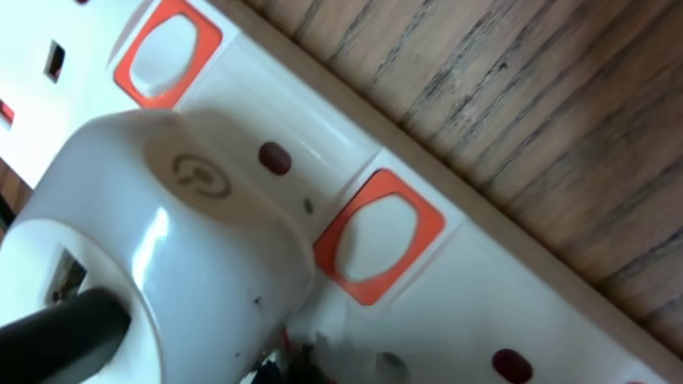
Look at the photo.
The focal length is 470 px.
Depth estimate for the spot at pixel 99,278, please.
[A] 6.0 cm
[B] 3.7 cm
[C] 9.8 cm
[A]
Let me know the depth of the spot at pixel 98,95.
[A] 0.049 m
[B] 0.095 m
[B]
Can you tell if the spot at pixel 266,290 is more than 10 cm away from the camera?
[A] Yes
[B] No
[B]
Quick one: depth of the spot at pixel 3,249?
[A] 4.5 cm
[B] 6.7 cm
[B]
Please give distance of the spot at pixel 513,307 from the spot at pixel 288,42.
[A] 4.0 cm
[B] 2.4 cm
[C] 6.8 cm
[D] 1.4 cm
[C]
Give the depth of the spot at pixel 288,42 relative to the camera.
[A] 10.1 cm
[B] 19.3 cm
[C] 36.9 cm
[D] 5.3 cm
[A]
